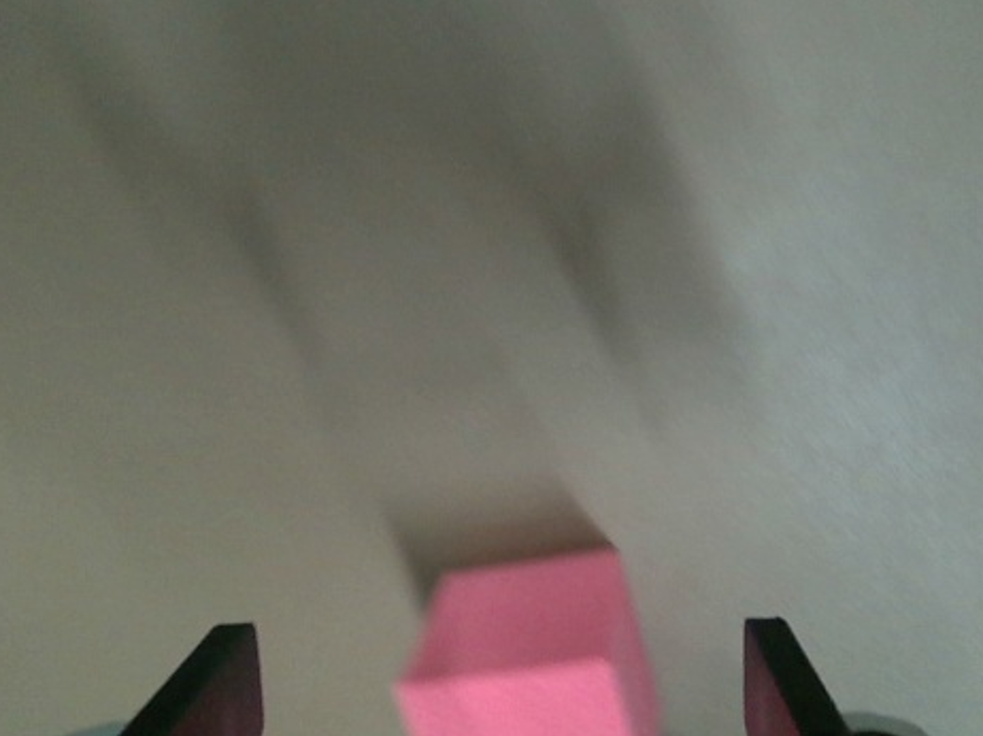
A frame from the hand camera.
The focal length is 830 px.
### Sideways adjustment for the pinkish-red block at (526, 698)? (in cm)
0.3 to the right

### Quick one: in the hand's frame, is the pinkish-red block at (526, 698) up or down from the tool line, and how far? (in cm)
4.2 down

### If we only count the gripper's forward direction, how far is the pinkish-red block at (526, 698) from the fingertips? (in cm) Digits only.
4.5

